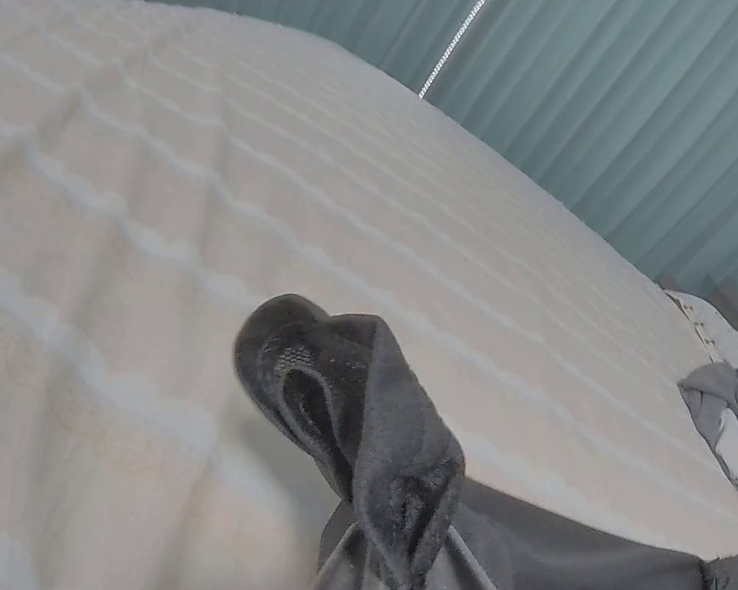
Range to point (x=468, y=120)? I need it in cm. 146.3cm
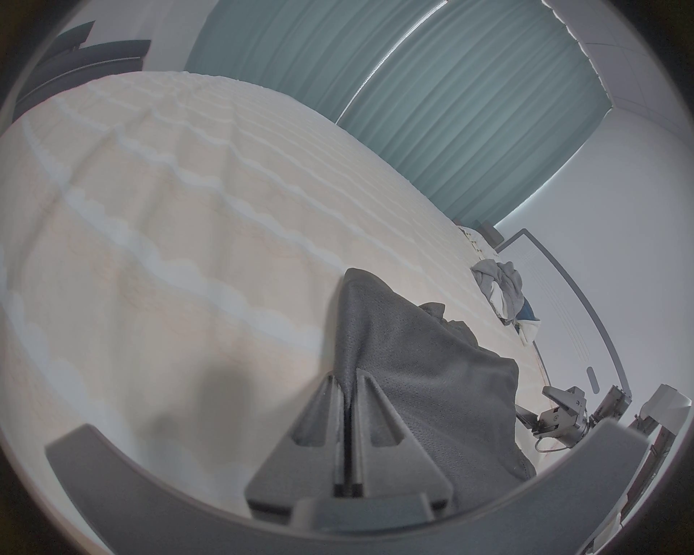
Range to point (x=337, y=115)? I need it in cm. 113.3cm
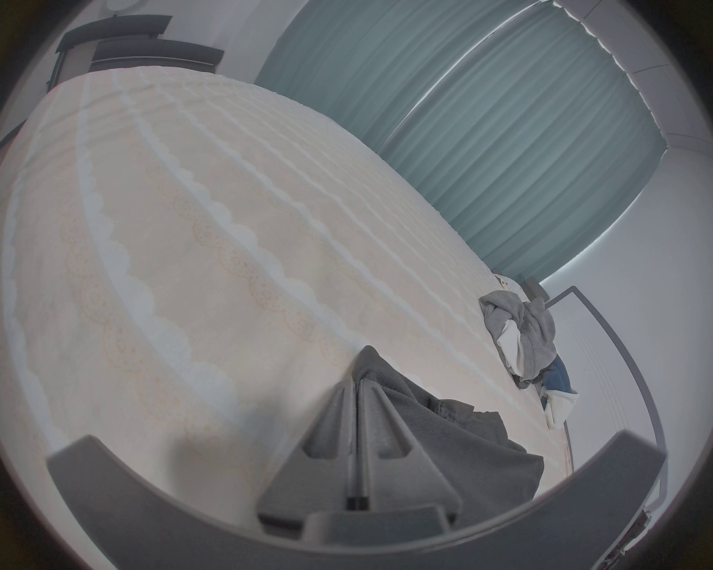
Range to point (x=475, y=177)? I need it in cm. 113.9cm
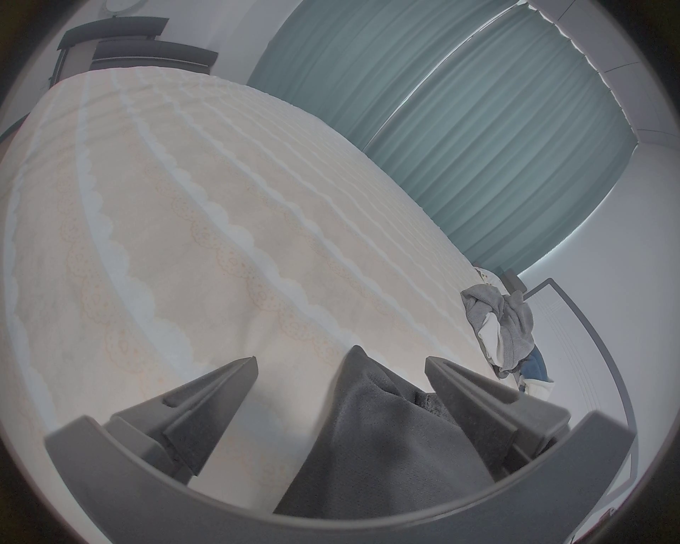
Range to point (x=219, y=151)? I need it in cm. 16.6cm
